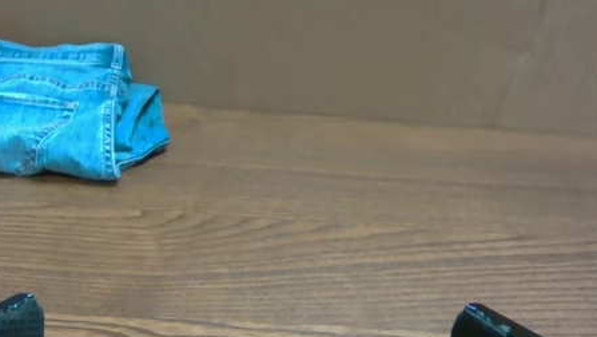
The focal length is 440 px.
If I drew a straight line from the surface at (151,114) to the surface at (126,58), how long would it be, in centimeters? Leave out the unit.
8.1
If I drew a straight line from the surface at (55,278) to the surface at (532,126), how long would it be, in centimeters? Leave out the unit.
65.5
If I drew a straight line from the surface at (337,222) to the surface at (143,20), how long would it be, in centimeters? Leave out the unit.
35.8
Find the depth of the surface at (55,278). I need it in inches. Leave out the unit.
11.8
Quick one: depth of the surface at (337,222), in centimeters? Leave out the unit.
41.4
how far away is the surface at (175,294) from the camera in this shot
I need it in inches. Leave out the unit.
12.1
